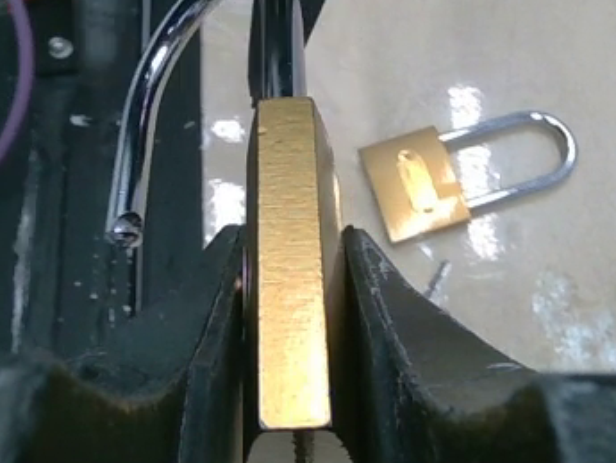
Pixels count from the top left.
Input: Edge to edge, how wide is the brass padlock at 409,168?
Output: 1.8 inches
